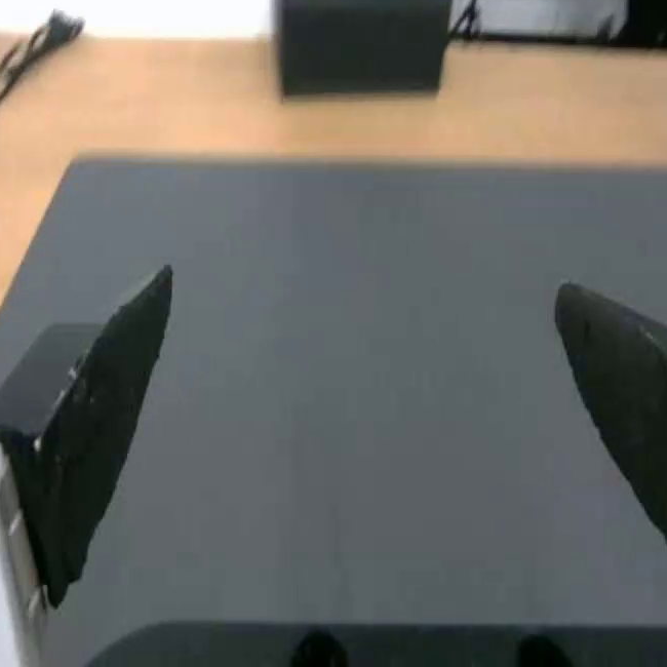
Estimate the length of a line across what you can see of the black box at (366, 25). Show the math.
Physical span ≈ 20.5 cm
Edge pixels: (274, 25), (447, 25)
Apparent span = 447 - 274 = 173 px
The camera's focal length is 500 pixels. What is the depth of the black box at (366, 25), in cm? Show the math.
Depth = focal length × physical span / apparent span = 500 × 20.5 / 173 = 59.2 cm
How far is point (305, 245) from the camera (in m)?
0.440
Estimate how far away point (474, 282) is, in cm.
42.2
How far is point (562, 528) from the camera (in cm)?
29.2
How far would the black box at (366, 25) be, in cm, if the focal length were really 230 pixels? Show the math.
Depth = focal length × physical span / apparent span = 230 × 20.5 / 173 = 27.3 cm
